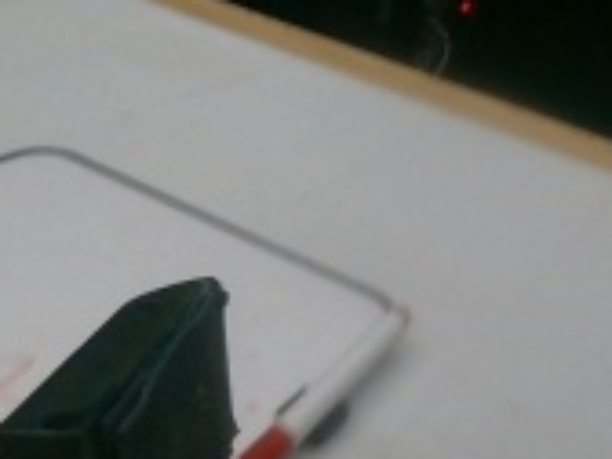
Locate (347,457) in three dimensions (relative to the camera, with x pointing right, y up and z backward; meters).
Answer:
(0.014, -0.072, -0.248)

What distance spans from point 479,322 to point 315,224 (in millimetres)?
95

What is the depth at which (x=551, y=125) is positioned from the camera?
0.550m

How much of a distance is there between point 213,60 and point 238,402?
1.062 ft

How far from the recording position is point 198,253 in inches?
13.24

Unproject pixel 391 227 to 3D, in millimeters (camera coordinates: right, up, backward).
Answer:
(41, 1, -375)

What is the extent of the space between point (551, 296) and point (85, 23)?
379 millimetres

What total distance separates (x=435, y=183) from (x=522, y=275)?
0.087m

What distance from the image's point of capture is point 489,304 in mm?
328

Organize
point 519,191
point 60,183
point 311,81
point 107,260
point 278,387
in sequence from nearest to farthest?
point 278,387 → point 107,260 → point 60,183 → point 519,191 → point 311,81

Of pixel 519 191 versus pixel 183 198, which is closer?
pixel 183 198

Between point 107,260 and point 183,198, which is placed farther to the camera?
point 183,198

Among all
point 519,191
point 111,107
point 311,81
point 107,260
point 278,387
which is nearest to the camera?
point 278,387

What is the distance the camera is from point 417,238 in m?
0.368

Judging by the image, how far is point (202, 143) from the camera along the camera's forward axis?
0.433 meters

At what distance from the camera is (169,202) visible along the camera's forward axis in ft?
1.214

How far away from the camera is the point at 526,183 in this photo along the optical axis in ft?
1.406

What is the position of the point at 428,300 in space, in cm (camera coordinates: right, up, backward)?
(5.1, -3.0, -32.6)

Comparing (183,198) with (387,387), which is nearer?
(387,387)

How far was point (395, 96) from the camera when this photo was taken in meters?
0.520

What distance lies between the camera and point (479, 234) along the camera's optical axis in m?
0.377

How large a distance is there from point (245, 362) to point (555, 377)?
0.116 meters

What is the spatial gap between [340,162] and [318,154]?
0.044 feet
